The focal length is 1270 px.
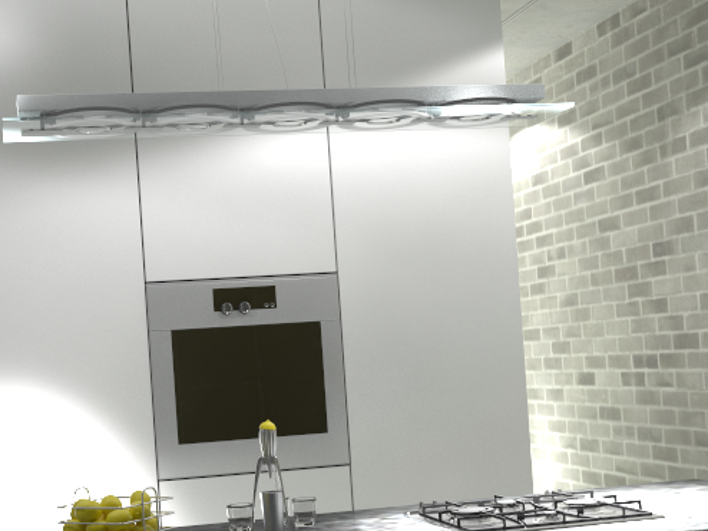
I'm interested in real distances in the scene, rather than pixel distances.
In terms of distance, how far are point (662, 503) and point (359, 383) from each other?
1.53 meters

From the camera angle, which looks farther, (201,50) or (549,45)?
(549,45)

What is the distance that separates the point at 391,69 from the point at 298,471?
1.51 meters

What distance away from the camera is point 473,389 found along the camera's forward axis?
15.5ft

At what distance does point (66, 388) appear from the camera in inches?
171

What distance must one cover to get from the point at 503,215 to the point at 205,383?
4.23 feet

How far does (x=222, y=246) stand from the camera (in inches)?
179

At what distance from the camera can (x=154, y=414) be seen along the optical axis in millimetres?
4434

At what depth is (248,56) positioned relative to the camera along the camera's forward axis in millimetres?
4623

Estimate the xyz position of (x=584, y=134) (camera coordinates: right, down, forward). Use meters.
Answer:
(1.19, -0.68, 6.76)

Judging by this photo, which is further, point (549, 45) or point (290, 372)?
point (549, 45)

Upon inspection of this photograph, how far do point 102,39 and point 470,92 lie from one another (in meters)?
1.60

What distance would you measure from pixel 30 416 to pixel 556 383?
3.67 m

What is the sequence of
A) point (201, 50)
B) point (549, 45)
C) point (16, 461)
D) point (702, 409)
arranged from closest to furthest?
point (16, 461) → point (201, 50) → point (702, 409) → point (549, 45)

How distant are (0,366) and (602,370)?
3.44 m

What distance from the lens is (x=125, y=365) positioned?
4.41m

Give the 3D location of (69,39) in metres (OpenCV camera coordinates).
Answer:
(-1.00, -0.79, 4.46)

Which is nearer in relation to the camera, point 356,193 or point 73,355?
point 73,355

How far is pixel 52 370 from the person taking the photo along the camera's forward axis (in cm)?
435

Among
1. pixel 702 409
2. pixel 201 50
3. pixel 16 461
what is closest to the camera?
pixel 16 461

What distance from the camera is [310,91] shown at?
336 centimetres

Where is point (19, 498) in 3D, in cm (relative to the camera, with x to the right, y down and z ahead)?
(-115, 80, 428)

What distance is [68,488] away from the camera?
4325 mm
